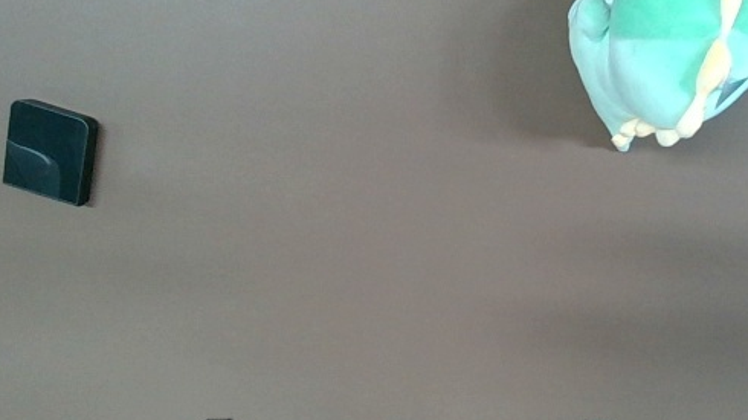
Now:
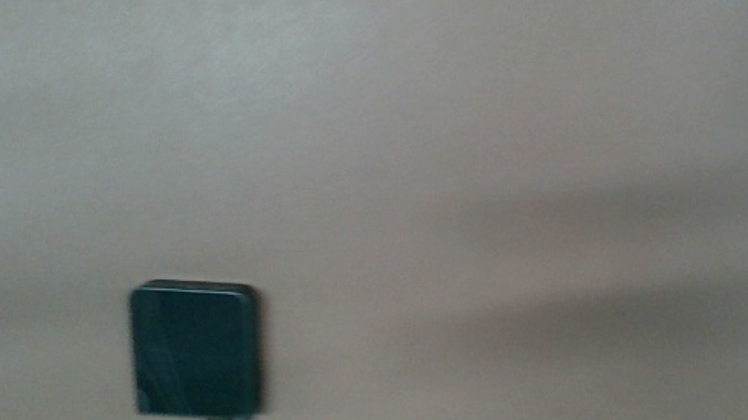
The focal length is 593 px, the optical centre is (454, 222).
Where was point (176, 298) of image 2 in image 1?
[42, 113]
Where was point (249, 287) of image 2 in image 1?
[94, 120]
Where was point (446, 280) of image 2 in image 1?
[220, 146]
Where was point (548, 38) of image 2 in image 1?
[309, 8]
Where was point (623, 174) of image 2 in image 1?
[341, 106]
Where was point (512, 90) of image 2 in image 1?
[281, 35]
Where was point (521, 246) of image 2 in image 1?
[271, 136]
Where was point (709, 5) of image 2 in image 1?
[411, 13]
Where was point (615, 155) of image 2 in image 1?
[339, 92]
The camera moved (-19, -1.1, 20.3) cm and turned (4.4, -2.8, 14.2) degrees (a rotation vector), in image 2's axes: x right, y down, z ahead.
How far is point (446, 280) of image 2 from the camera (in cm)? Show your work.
Same point in image 1: (220, 146)
Lens distortion: small
Corrected for the turn = (220, 146) rotated by (-4.4, 2.8, -14.2) degrees = (248, 247)
Disparity in x = 248 - 446 = -198 px
Pixels from centre = 248 - 454 = -206 px
Depth = (focal length · move right - pixels from centre · move ahead) / disparity = (593 · (-19) - (-206) · 20.3) / (-198) = (-11267 - (-4181.8)) / (-198) = -7085.2 / (-198) = 35.8 cm
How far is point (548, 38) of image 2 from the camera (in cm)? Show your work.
Same point in image 1: (309, 8)
Lens distortion: small
Corrected for the turn = (309, 8) rotated by (-4.4, 2.8, -14.2) degrees = (301, 97)
Disparity in x = 301 - 548 = -247 px
Pixels from centre = 301 - 454 = -153 px
Depth = (focal length · move right - pixels from centre · move ahead) / disparity = (593 · (-19) - (-153) · 20.3) / (-247) = (-11267 - (-3105.9)) / (-247) = -8161.1 / (-247) = 33.0 cm
